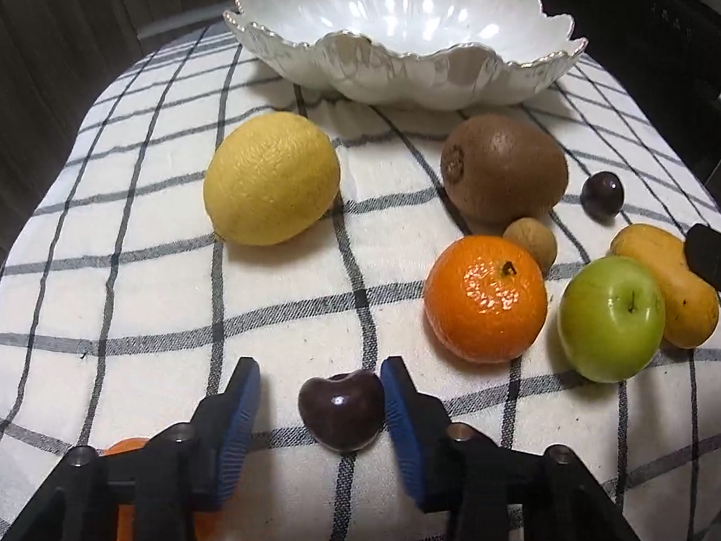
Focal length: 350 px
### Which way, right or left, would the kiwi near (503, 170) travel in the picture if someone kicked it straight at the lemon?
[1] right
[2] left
[2] left

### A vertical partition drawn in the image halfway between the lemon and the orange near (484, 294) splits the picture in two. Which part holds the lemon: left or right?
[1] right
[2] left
[2] left

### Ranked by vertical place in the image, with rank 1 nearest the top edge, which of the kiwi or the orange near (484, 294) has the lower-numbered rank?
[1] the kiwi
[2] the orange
[1] the kiwi

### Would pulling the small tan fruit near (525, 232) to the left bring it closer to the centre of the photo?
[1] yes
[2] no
[1] yes

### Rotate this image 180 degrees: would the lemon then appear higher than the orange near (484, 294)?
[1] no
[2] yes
[1] no

